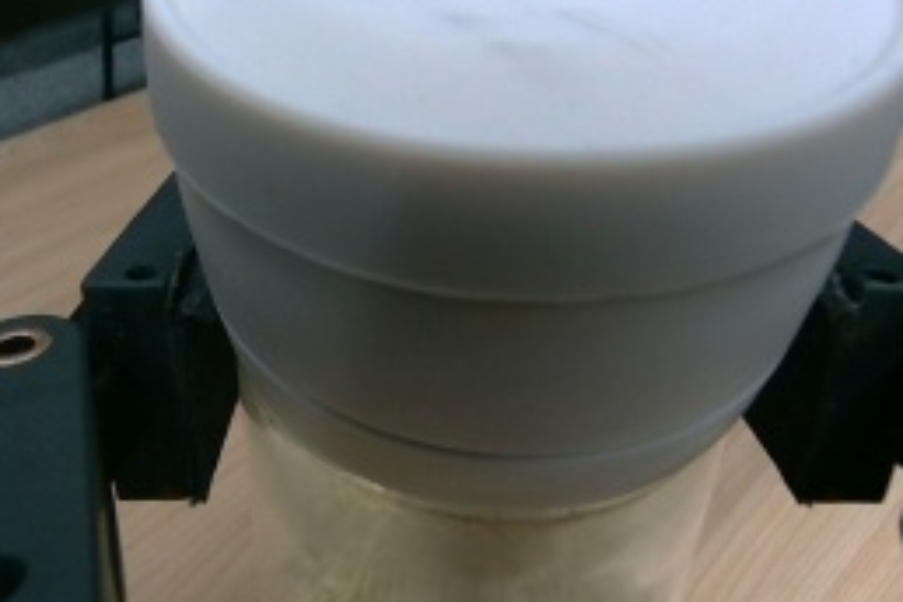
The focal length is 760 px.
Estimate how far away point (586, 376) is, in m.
0.062
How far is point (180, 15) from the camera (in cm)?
6.2
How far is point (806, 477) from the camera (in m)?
0.084
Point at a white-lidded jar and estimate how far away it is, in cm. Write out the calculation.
Pixel: (537, 64)
Edges: (172, 155), (855, 212)
Size in pixels = sqrt((855 - 172)^2 + (212 - 155)^2) = 685 px
True size ≈ 5.6 cm
Depth = focal length * true size / size in pixels = 760 * 5.6 / 685 = 6.2 cm
